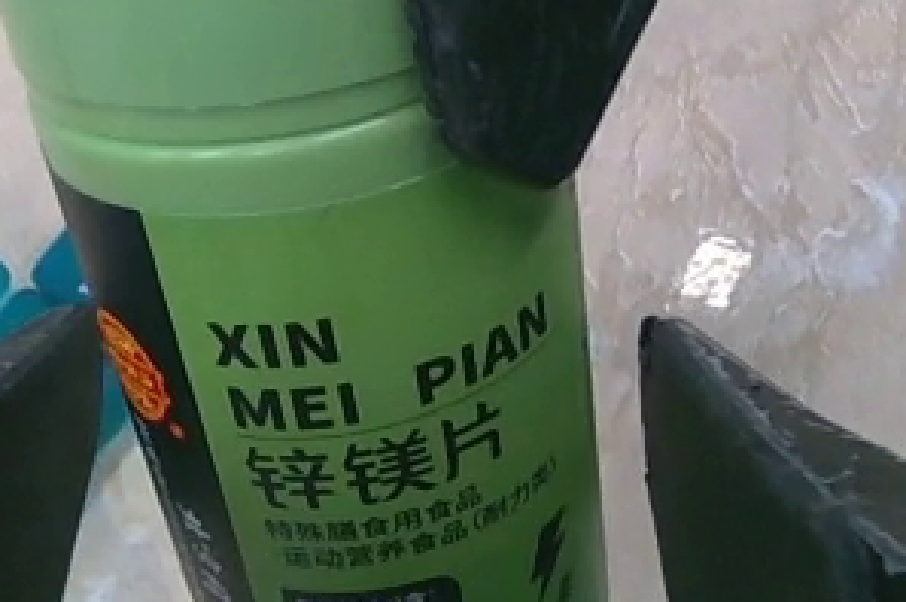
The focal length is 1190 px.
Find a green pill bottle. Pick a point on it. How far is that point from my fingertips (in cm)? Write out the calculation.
Where the fingertips would meet: pixel (367, 360), depth: about 14.8 cm
Green pill bottle: pixel (342, 314), depth: about 9.7 cm
Forward = object depth - fingertip depth = 9.7 - 14.8 = -5.1 cm
Right of the fingertips: about 0.1 cm
Down from the fingertips: about -1.2 cm
Straight-line distance = sqrt(forward^2 + right^2 + down^2) = sqrt((-5.1)^2 + 0.1^2 + (-1.2)^2) = 5.2 cm
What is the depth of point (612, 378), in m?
0.281
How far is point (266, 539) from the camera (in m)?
0.110
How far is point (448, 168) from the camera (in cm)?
9.4
